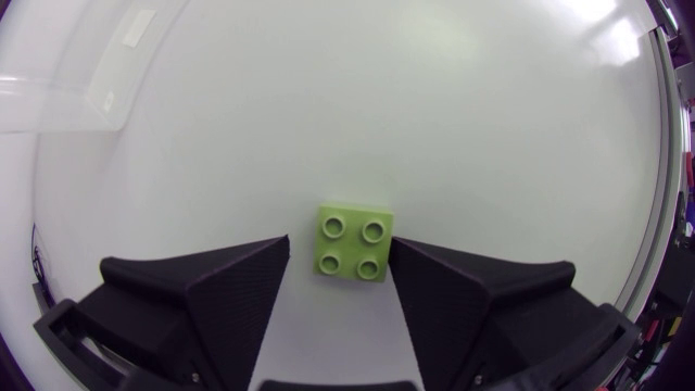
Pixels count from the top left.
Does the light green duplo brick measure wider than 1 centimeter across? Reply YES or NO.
YES
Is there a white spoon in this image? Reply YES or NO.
NO
